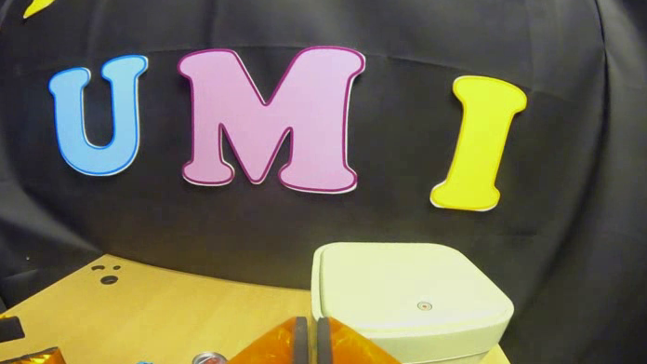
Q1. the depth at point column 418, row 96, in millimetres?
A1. 501 mm

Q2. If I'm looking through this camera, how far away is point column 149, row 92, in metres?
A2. 0.499 m

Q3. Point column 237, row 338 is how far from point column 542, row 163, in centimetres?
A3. 76.0 cm

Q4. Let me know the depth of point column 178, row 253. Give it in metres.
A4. 0.703 m

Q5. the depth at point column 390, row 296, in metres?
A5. 0.256 m

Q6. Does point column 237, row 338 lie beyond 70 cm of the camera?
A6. Nope

